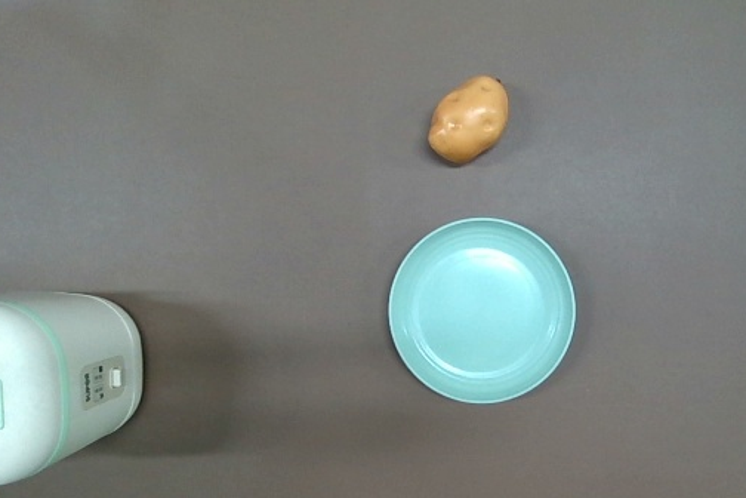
Would it be a mistake to say the mint-green plate at (481, 301) is smaller than the potato? yes
Claim one: the mint-green plate at (481, 301) is longer than the potato. Claim two: the mint-green plate at (481, 301) is shorter than the potato. Which one can be rejected, claim two or claim one? claim two
